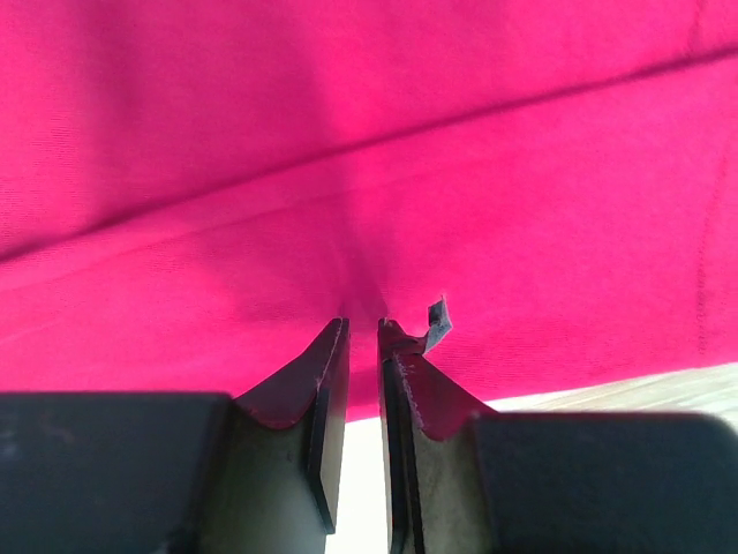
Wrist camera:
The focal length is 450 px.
* **the cloth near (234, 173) distance (gripper tips):** 6.3 cm
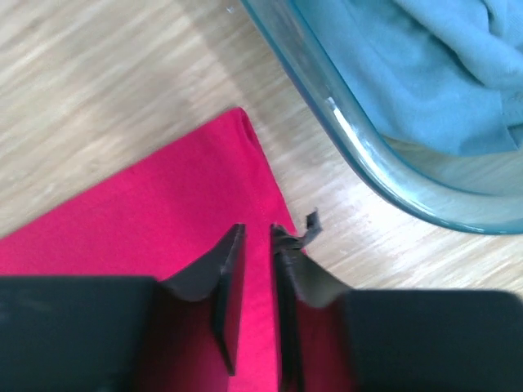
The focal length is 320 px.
* **the cloth near (431, 69) distance (gripper tips):** 11.4 cm
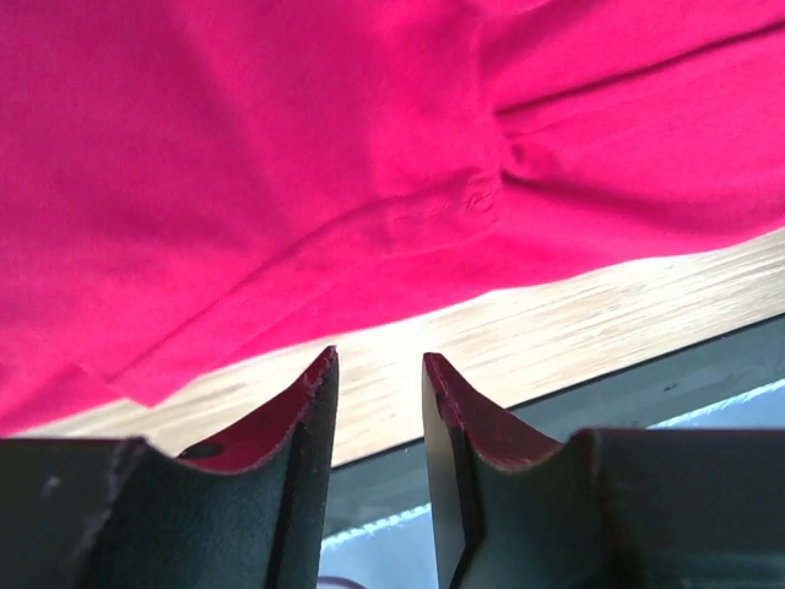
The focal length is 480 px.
* **the cloth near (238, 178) distance (gripper tips):** 6.9 cm
